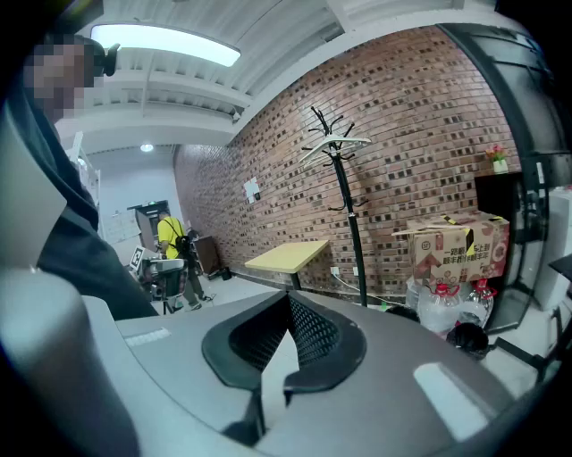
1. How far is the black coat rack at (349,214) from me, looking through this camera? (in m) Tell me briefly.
0.85 m, roughly.
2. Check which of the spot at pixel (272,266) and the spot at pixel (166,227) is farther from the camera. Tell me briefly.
The spot at pixel (166,227) is deeper.
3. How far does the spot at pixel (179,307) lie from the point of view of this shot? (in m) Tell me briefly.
Its depth is about 1.77 m.
